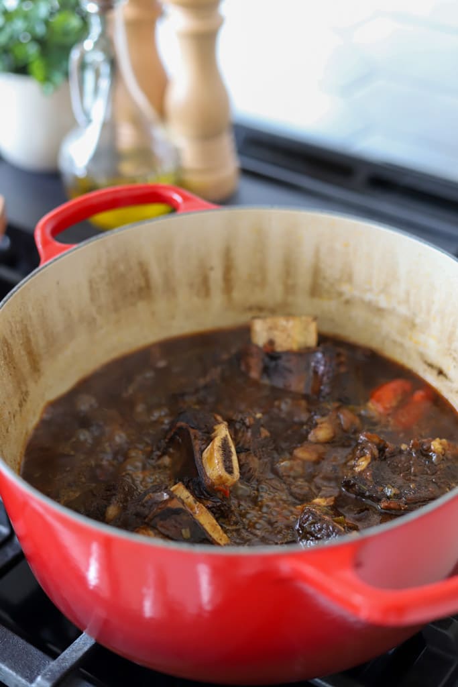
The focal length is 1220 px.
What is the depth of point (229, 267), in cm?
77.5
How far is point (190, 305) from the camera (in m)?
0.780
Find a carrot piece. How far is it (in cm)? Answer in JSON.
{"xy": [390, 395], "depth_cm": 71.1}
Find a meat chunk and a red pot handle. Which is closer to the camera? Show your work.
Meat chunk: at (170, 516), depth ≈ 59.3 cm
Red pot handle: at (107, 204), depth ≈ 72.9 cm
Compare the depths: 59.3 < 72.9
Closer: meat chunk
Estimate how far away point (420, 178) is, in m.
0.921
